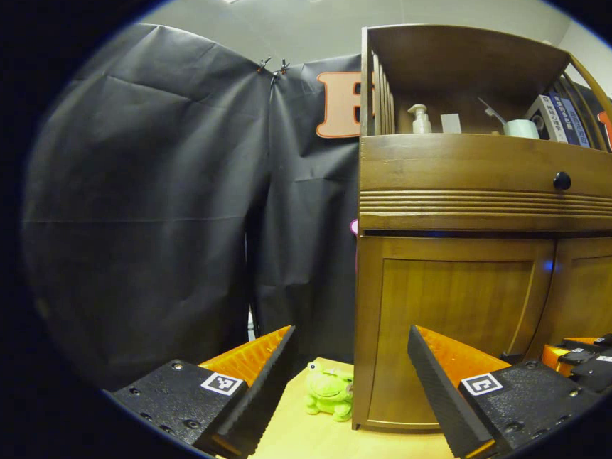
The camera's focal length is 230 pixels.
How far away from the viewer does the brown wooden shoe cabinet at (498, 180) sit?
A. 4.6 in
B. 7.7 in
B
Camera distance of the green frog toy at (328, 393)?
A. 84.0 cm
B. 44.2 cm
B
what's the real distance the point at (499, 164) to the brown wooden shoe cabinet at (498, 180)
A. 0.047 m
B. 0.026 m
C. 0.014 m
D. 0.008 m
B
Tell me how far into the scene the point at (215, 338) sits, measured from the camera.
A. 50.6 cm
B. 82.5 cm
A
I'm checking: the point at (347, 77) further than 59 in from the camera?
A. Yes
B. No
B
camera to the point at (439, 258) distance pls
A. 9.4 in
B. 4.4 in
A
